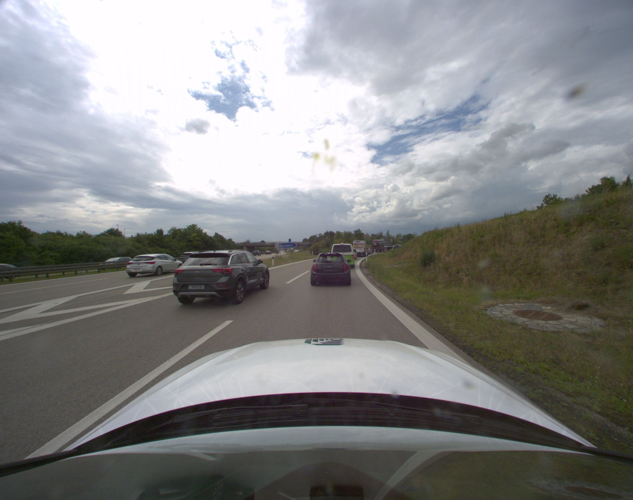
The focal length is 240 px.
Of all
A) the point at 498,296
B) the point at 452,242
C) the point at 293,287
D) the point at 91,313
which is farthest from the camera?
the point at 452,242

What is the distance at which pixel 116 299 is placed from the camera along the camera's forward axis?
7822 millimetres

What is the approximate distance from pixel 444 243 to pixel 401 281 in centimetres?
940

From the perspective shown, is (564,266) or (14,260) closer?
(564,266)

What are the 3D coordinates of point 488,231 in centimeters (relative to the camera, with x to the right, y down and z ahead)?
(978, -97, 1384)

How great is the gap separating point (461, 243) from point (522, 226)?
4.22 m

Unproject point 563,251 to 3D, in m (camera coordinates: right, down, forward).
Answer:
(8.12, 0.11, 7.93)

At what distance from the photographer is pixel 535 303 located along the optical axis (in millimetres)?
5992

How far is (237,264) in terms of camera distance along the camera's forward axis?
23.1 feet

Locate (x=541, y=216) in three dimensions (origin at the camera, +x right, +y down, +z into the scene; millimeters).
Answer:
(10131, -1472, 10890)

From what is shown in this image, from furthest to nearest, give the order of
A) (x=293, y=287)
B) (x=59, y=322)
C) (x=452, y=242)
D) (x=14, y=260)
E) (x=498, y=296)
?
(x=14, y=260)
(x=452, y=242)
(x=293, y=287)
(x=498, y=296)
(x=59, y=322)

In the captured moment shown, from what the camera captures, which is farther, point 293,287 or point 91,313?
point 293,287

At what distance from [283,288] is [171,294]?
4280 mm

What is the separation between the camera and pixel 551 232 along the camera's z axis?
9.18 m

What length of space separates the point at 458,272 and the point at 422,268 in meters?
4.17

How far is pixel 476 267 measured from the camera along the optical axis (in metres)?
10.8

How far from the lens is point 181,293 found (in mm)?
5586

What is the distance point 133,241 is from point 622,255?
76.8 metres

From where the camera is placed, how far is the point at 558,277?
697 centimetres

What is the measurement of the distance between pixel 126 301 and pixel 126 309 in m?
1.32

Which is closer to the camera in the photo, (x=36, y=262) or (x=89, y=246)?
(x=36, y=262)

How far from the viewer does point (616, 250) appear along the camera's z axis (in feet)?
20.1

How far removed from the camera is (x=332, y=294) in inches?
317
